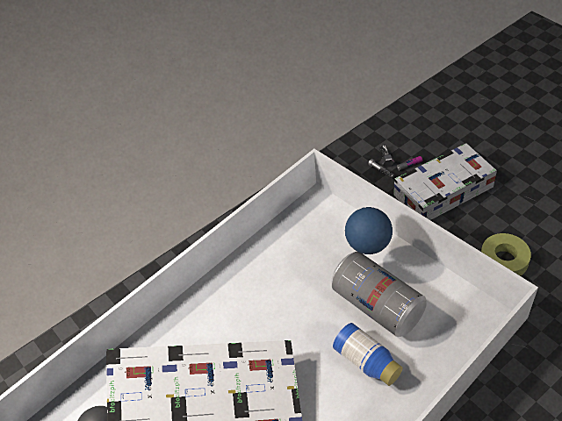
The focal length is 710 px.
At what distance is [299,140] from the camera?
2321 millimetres

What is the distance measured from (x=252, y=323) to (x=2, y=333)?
3.874 ft

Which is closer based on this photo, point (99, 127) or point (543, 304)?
point (543, 304)

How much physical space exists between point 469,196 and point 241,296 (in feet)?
1.284

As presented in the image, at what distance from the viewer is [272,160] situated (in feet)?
7.449

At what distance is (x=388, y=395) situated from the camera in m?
0.911

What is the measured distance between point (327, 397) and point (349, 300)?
0.138m

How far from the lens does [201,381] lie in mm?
871

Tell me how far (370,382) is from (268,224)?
31.2 centimetres

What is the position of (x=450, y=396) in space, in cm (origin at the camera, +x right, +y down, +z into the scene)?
(20.7, 22.7, 85.9)

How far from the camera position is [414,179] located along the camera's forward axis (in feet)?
3.616

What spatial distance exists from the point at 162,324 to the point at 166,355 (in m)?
0.140

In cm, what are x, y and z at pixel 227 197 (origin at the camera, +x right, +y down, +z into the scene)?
(-16.3, -3.9, 218.2)

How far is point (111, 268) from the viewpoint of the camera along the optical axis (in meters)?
2.040

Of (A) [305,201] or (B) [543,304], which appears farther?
(A) [305,201]

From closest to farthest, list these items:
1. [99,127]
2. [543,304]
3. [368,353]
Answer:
[368,353] → [543,304] → [99,127]

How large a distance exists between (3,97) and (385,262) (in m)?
1.993

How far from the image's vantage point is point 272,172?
2.237m

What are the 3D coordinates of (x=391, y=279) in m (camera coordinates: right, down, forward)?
(0.149, 0.093, 0.952)

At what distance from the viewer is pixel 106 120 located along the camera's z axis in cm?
246.5

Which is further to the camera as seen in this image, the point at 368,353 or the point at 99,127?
the point at 99,127

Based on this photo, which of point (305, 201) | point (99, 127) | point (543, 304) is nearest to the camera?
point (543, 304)

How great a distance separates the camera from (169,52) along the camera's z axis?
2.694m
